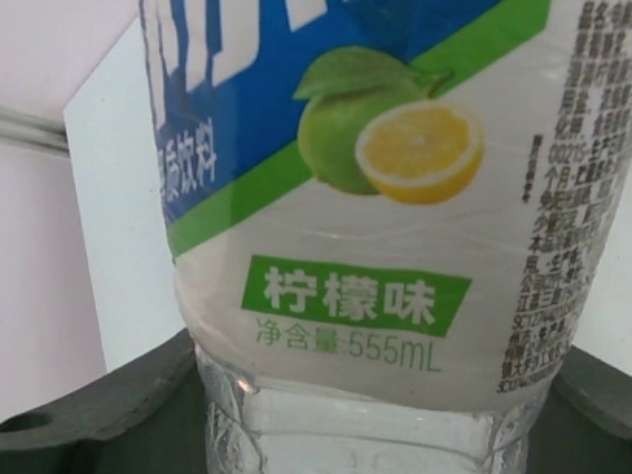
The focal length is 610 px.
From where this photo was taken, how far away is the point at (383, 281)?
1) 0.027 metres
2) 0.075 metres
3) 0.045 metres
2
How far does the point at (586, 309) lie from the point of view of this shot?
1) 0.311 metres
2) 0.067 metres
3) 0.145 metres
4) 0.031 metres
1
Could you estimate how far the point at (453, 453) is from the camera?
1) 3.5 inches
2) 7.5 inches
1
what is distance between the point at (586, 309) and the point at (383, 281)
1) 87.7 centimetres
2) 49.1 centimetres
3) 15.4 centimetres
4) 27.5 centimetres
4
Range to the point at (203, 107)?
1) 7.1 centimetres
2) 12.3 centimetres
1
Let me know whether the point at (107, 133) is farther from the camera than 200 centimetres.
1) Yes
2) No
2
